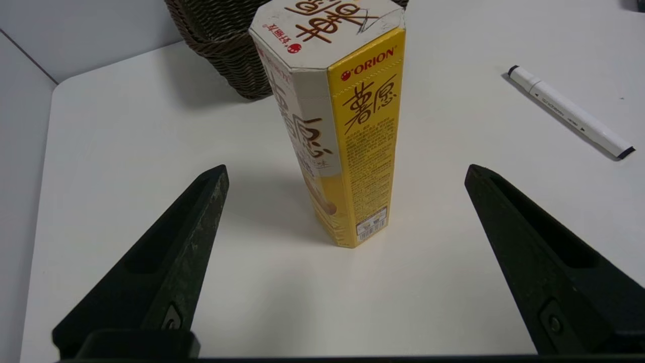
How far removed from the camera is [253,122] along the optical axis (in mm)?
405

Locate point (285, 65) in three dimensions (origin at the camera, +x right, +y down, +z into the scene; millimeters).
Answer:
(-14, -46, 133)

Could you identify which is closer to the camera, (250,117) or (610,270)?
(610,270)

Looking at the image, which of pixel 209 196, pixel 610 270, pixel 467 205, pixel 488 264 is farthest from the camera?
pixel 467 205

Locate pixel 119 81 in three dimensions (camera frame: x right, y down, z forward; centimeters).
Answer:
(-29.7, -14.4, 47.9)

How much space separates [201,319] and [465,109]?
35.7 cm

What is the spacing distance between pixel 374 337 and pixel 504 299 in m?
0.114

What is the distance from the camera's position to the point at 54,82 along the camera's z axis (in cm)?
49.6

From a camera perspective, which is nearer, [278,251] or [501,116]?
[278,251]

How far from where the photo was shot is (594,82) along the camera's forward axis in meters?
0.376

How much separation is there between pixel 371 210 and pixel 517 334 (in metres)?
0.151

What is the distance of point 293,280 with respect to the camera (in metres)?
0.299

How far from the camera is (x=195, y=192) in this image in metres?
0.101

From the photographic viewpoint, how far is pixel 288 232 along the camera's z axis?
0.325 metres

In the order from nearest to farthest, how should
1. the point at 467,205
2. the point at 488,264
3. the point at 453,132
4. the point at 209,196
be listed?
the point at 209,196
the point at 488,264
the point at 467,205
the point at 453,132

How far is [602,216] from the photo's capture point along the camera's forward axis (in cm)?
29.6

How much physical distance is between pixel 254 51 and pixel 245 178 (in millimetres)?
138

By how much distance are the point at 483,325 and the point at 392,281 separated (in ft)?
0.258

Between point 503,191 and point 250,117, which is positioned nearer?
point 503,191

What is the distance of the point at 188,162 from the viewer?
1.266 ft

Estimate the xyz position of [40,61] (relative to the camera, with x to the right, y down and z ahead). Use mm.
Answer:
(-408, -171, 470)

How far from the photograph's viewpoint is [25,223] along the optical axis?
0.358 metres

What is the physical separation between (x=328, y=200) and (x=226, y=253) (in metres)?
0.149
